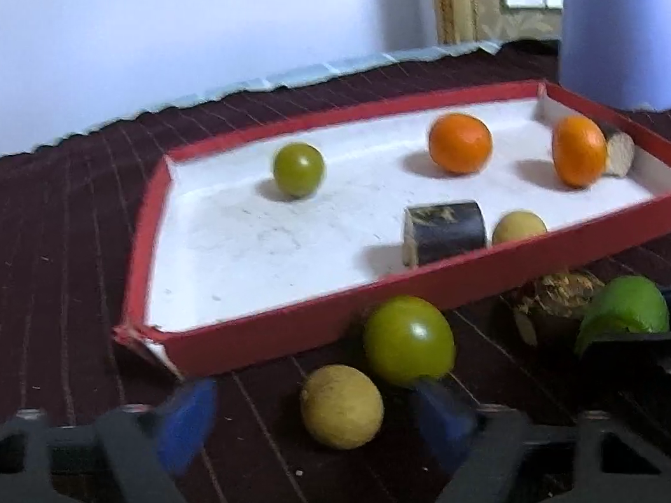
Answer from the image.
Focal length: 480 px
Work out the camera-relative left/right, up/down and forward/back move that takes the red tray at (444, 285) to the spot where the small green fruit at (297, 170) is.
Options: 6.1cm to the right, 6.6cm down, 10.3cm forward | 6.1cm to the left, 6.6cm down, 10.3cm forward | 6.1cm to the left, 6.6cm up, 10.3cm forward | 6.1cm to the right, 6.6cm up, 10.3cm forward
Answer: 6.1cm to the left, 6.6cm up, 10.3cm forward
Which horizontal direction in the frame leads the yellow fruit at (519, 227) to the small green fruit at (297, 170)?
Options: right | left
Answer: left
Is the small green fruit at (297, 170) less wide than 2cm?
Options: No | Yes
Answer: No
From the yellow fruit at (519, 227), in which camera directions and by how much does the dark cylinder at (441, 231) lie? Left/right, up/down, forward/back please.
Options: 3.8cm to the left, 0.3cm down, 0.4cm back | 3.8cm to the right, 0.3cm down, 0.4cm back
Answer: 3.8cm to the left, 0.3cm down, 0.4cm back
